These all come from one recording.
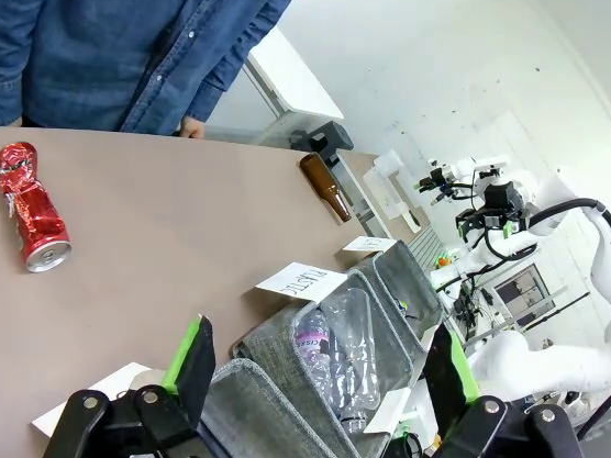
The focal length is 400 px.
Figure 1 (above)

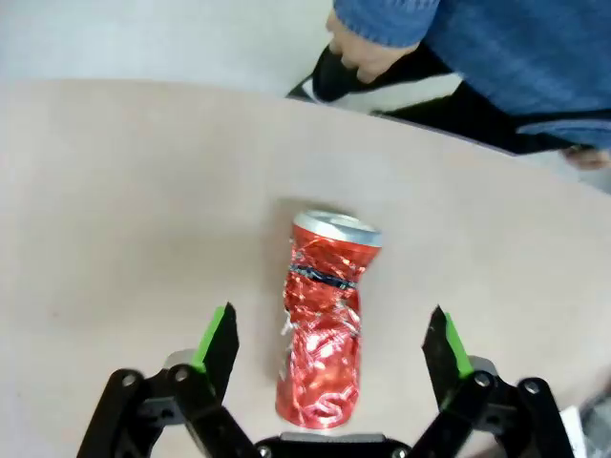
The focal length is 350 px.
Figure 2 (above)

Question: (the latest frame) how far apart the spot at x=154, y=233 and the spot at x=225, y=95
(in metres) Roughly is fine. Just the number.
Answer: 0.1

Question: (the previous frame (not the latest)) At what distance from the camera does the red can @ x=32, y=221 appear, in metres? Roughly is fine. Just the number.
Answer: 0.3

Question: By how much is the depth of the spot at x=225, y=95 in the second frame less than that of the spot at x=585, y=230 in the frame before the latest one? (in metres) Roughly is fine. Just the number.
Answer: 2.5

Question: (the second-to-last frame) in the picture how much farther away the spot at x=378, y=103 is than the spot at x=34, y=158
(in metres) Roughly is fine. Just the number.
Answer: 3.2

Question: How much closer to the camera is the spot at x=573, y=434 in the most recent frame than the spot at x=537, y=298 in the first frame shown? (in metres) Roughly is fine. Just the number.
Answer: 2.1

